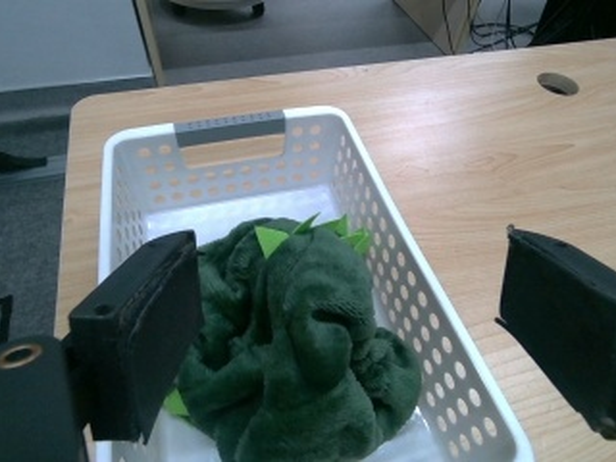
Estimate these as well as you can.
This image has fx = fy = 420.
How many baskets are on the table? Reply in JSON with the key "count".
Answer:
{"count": 1}
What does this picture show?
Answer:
A dark green, fuzzy plush item with bright green pointed pieces lies in a white perforated plastic basket on a wooden table, with black gripper fingers on either side.
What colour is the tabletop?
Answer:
The tabletop is a light wood brown.
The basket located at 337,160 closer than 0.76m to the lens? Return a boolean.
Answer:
True
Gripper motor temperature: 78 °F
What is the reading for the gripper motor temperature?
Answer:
The gripper motor temperature reads 78 °F.
